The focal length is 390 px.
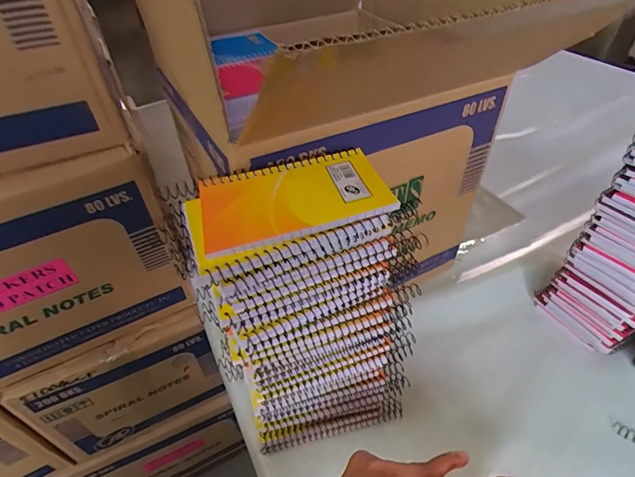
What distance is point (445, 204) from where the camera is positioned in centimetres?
46.9

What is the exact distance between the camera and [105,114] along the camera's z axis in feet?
1.400

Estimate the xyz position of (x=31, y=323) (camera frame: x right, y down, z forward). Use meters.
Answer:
(-0.386, 0.115, 0.525)

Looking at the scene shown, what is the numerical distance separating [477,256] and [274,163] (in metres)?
0.409

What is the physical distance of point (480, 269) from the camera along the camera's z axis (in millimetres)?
580

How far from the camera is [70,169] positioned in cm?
43.8

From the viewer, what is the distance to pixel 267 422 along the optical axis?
0.381 m

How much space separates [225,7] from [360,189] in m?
0.338

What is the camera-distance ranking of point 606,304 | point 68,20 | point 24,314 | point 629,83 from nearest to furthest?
point 68,20
point 606,304
point 24,314
point 629,83

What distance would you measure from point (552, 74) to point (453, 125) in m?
0.961

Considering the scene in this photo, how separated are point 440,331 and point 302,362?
224 millimetres

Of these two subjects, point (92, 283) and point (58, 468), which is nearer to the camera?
point (92, 283)

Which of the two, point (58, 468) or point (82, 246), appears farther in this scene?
point (58, 468)

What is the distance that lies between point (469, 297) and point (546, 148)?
48.0 cm

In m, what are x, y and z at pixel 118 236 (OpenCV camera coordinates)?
(-0.259, -0.003, 0.507)

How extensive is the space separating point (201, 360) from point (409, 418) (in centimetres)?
45.0

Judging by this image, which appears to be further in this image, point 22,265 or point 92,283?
point 92,283

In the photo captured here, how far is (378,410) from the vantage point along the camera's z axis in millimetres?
416

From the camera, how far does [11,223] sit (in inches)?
16.96

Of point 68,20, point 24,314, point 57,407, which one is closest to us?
point 68,20

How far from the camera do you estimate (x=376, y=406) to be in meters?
0.412

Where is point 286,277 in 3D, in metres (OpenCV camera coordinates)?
(-0.021, 0.026, 0.264)

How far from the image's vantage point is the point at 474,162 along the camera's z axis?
1.476ft
